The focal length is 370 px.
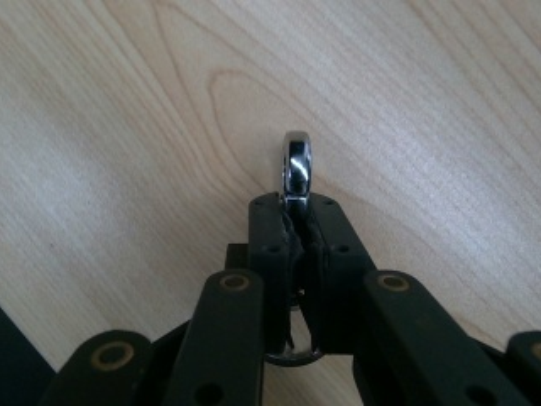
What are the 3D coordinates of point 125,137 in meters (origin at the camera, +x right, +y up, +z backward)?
(-0.044, 0.020, -0.110)

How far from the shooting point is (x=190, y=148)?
4.35 inches

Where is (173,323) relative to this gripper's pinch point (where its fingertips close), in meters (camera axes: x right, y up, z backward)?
(-0.036, -0.031, -0.001)

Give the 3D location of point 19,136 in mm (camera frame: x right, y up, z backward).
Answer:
(-78, 21, -111)

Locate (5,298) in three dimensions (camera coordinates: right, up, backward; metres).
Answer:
(-0.084, -0.030, -0.113)

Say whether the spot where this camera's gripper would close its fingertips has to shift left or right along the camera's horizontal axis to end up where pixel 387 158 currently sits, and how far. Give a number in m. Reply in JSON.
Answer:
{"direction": "right", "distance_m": 0.029}

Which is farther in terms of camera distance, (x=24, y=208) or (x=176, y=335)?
(x=24, y=208)

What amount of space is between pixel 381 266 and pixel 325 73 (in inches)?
2.37

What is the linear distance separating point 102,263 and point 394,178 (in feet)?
0.305

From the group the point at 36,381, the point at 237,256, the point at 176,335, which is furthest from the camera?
the point at 36,381

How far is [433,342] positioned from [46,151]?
11.5 cm

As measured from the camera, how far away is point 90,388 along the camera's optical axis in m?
0.049

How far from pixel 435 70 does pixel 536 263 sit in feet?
0.214

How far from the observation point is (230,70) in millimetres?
109

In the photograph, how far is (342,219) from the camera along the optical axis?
8.5 cm

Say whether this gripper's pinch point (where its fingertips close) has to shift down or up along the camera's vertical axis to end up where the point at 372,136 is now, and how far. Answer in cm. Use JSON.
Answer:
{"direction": "up", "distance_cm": 2.6}

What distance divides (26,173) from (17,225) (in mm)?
17

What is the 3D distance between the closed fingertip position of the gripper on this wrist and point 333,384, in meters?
0.052

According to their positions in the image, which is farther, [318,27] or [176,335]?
[318,27]

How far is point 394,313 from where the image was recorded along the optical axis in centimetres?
6.3

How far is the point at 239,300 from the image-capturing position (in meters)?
0.067

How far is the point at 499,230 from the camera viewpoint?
111 millimetres

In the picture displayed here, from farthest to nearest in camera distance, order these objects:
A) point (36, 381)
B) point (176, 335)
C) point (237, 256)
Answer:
point (36, 381), point (237, 256), point (176, 335)

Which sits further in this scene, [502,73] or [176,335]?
[502,73]

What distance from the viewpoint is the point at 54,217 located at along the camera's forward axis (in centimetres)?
11.2

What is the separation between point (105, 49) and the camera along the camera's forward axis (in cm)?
10.9

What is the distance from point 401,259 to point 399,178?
0.080 ft
